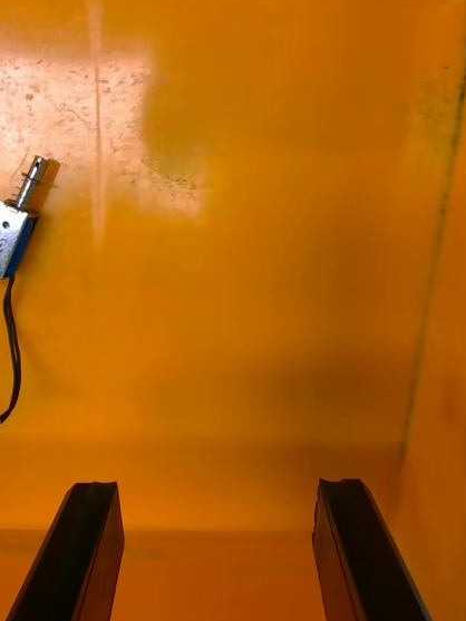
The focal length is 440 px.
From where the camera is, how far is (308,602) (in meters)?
0.206

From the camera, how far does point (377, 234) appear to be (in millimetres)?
196

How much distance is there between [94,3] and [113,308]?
0.124m

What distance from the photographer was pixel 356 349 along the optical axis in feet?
0.693

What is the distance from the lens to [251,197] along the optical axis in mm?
188

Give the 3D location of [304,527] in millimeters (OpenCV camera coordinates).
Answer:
(38, 115, 238)

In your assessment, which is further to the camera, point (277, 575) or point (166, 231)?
point (277, 575)

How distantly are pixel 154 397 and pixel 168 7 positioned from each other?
0.552ft

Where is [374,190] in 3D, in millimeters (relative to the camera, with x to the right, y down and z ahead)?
(62, -53, 190)

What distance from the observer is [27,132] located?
0.174 m

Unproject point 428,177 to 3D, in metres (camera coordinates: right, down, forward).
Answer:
(0.085, -0.058, 0.190)

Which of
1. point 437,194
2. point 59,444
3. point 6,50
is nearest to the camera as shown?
point 6,50

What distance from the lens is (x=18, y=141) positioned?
6.88 inches

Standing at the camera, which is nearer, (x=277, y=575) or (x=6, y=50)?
(x=6, y=50)

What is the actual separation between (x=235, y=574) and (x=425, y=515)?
0.312ft

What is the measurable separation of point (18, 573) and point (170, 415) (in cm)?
10.4

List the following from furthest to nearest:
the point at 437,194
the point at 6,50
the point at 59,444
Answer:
the point at 59,444 → the point at 437,194 → the point at 6,50

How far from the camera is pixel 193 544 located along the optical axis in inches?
9.11

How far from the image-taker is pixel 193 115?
0.580 ft

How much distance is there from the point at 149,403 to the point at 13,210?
0.347 feet

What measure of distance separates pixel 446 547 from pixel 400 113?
0.615ft

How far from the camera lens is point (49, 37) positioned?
0.541 feet
